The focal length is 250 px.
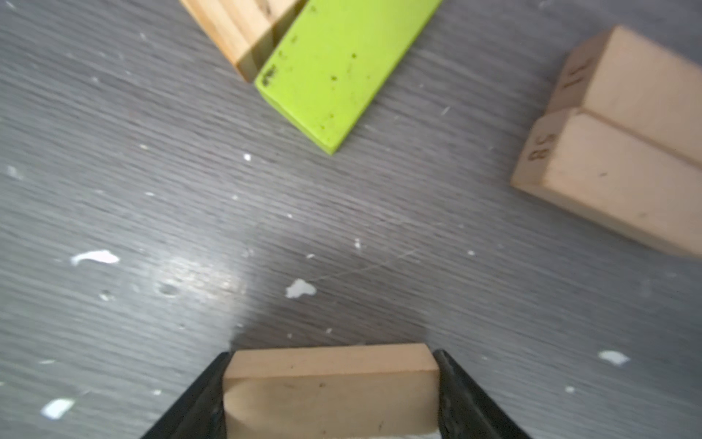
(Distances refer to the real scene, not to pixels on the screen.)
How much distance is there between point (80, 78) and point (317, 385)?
0.12 m

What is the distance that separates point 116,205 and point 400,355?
4.44 inches

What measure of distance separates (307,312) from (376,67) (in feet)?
0.27

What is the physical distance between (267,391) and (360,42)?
0.338 feet

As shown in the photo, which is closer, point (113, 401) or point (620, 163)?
point (620, 163)

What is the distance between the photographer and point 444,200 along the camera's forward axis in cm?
9.0

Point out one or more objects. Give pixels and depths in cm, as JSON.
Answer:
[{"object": "tan block", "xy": [331, 387], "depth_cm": 7.8}, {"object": "green bar", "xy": [338, 64], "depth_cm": 7.1}]

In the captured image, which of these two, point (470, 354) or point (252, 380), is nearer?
point (252, 380)

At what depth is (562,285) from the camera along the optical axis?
9.4cm

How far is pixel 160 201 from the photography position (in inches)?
3.49

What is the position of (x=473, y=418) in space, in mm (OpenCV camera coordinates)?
(35, 48, 64)

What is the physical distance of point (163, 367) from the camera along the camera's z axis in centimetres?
9.7

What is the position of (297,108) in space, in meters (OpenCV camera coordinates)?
(-0.012, -0.030, 0.072)

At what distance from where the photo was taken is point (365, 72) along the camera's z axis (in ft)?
0.23

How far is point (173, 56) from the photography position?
8.2cm

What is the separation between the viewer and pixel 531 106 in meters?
0.09

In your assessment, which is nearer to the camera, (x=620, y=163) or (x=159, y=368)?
(x=620, y=163)

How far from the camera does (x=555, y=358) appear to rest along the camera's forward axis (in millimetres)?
99
